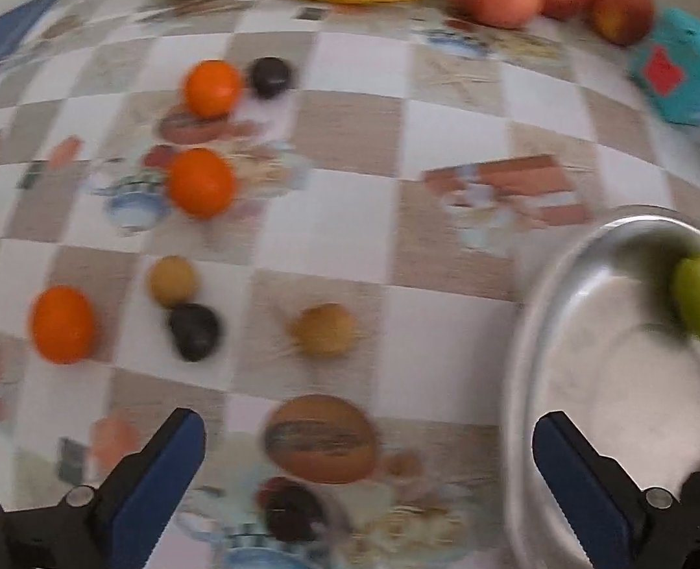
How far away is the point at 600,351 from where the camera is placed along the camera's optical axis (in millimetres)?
180

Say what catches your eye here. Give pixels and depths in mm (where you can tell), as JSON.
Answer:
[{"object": "checkered tablecloth", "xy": [353, 202], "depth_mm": 206}, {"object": "teal box", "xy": [687, 72]}]

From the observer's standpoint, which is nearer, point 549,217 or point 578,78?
point 549,217

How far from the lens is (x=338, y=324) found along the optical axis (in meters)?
0.165

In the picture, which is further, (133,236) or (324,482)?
(133,236)

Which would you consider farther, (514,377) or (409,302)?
(409,302)

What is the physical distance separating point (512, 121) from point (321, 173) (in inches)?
5.11

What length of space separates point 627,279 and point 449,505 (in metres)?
0.159

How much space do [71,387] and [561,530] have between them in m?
0.263

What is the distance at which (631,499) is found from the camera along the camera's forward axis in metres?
0.059

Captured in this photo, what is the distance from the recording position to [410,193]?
0.683 feet

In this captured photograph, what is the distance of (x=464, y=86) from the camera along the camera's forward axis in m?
0.236

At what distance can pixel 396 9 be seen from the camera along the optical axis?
26.8 centimetres

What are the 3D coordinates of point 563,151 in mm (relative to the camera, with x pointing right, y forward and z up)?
(137, 221, 87)

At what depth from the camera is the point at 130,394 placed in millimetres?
171

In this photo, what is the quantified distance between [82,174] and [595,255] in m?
0.311

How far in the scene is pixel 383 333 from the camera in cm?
18.4

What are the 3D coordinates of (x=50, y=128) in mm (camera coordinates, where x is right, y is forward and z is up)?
(-234, 229, 123)
